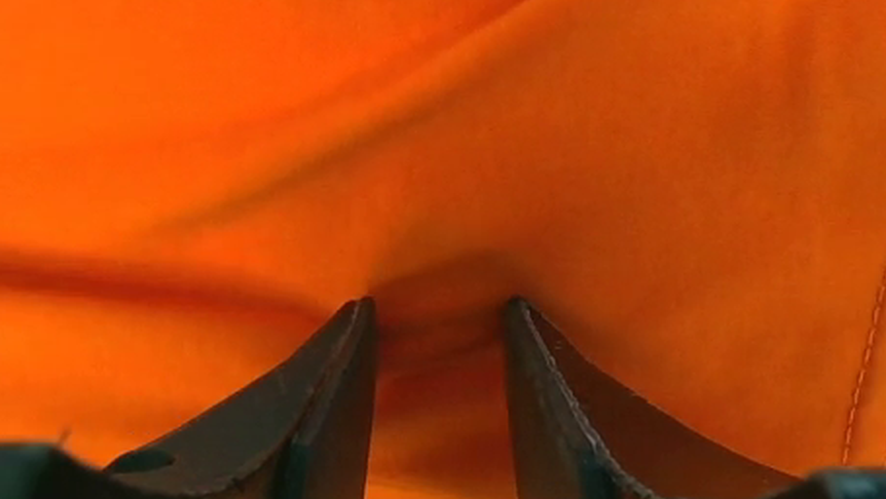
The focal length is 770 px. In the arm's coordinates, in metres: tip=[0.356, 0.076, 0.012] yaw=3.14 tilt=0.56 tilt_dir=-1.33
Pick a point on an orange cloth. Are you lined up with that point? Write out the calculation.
Orange cloth: at (392, 43)
Spot straight below the gripper: (442, 311)
Gap right in the picture ≈ -0.008 m
Gap up in the picture ≈ 0.053 m
Picture right, in the arm's axes = (cos(yaw), sin(yaw)) = (cos(3.14), sin(3.14)) = (-1.000, 0.002)
Picture up, in the arm's axes = (-sin(yaw), cos(yaw)) = (-0.002, -1.000)
Move = gap right × picture right + gap up × picture up = -0.008 × (-1.000, 0.002) + 0.053 × (-0.002, -1.000) = (0.008, -0.053) m
New position = tip + move = (0.356, 0.076) + (0.008, -0.053) = (0.364, 0.023) m
Distance to move = √(0.008² + (-0.053)²) = 0.054 m
Lined up (within 0.02 m)? 0.054 ≥ 0.02, so no
